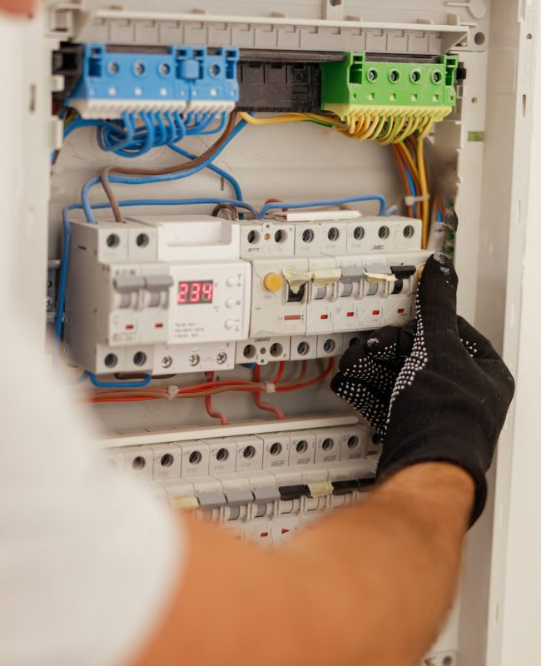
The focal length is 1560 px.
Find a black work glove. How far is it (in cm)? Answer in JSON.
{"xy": [431, 386], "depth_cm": 100.5}
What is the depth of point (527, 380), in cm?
117.2
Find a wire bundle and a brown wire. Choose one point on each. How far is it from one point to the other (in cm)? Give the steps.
Wire bundle: pixel (210, 388), depth ≈ 107.5 cm
Brown wire: pixel (161, 171), depth ≈ 103.9 cm
Gap across the image ≈ 14.9 cm
Depth gap = 107.5 - 103.9 = 3.6 cm
Total distance = √(gap across the image² + depth gap²) = √(14.9² + 3.6²) = 15.3 cm
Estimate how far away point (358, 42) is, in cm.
102.0
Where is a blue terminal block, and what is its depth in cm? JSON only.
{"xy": [155, 81], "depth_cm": 95.0}
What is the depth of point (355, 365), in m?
1.048
